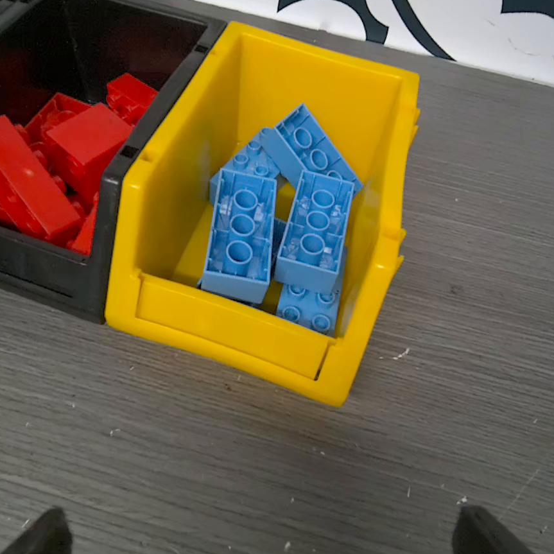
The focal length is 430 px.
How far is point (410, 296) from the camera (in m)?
0.270
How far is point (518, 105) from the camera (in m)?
0.394
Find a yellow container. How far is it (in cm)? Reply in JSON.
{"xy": [262, 74], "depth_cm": 27.1}
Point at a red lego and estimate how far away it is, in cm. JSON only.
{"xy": [129, 95], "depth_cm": 29.3}
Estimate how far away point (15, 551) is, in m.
0.080
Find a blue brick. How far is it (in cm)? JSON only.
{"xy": [244, 202], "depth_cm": 23.4}
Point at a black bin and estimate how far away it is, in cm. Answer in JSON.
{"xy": [77, 36], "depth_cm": 29.4}
